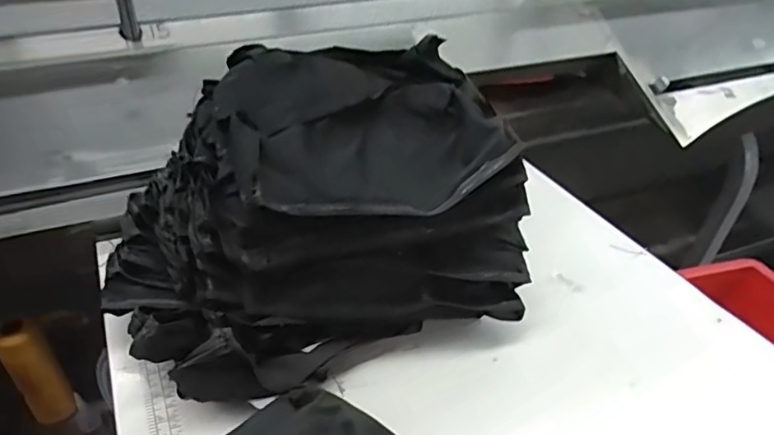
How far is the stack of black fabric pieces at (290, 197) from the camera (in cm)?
46.8
